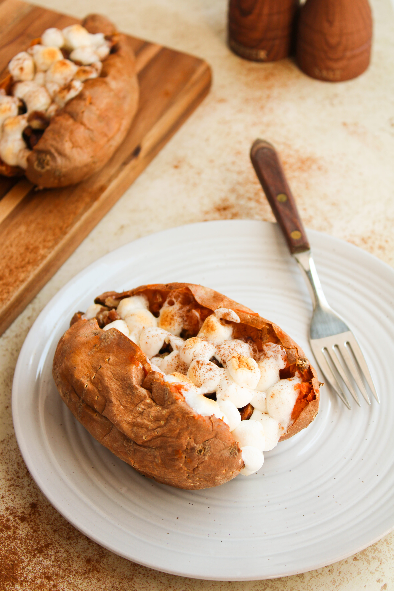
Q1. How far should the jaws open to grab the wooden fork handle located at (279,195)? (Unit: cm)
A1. 1.5 centimetres.

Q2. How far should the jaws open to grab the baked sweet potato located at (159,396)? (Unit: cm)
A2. 9.3 centimetres.

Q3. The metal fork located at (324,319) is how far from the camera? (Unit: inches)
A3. 18.8 inches.

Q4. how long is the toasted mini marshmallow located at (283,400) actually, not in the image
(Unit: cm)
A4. 2.0 centimetres.

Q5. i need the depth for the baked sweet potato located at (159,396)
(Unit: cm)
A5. 38.9 centimetres.

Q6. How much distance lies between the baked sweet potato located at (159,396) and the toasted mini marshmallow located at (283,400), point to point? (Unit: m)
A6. 0.058 metres.

